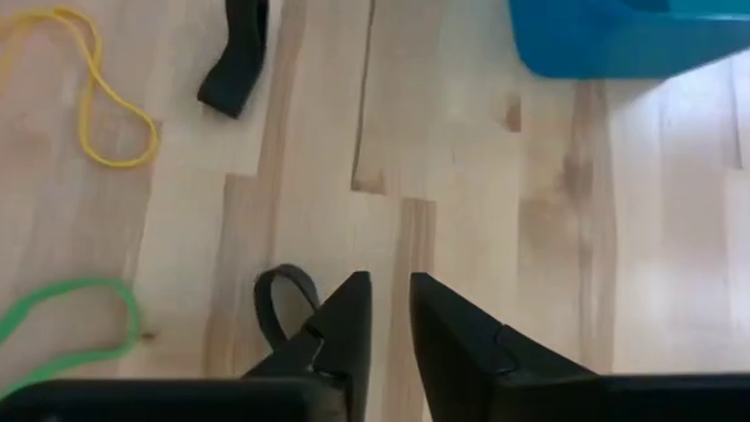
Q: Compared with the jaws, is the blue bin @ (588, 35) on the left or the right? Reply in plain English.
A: Right, as far as I can tell.
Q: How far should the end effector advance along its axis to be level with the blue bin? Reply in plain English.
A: About 10.3 centimeters along the axis.
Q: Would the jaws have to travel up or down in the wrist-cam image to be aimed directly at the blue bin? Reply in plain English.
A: Head up to aim at the blue bin.
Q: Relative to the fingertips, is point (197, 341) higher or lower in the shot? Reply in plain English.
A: Point (197, 341) is lower in the shot.
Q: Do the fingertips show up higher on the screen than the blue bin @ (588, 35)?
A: No.
